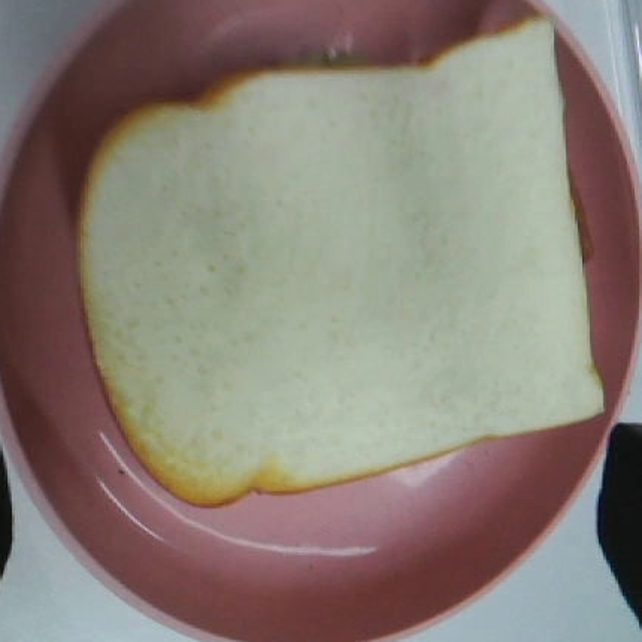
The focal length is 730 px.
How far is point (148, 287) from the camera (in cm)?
18.8
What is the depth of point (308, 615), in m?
0.23
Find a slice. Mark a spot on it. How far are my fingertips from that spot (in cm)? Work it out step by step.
Where the fingertips would meet: at (304, 480), depth ≈ 12.1 cm
Slice: at (335, 288), depth ≈ 20.1 cm
Forward = object depth - fingertip depth = 20.1 - 12.1 = 8.0 cm
Right of the fingertips ≈ 0.8 cm
Down from the fingertips ≈ -3.1 cm
Total distance = sqrt(forward^2 + right^2 + down^2) = sqrt(8.0^2 + 0.8^2 + (-3.1)^2) = 8.6 cm
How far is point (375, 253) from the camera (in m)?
0.20
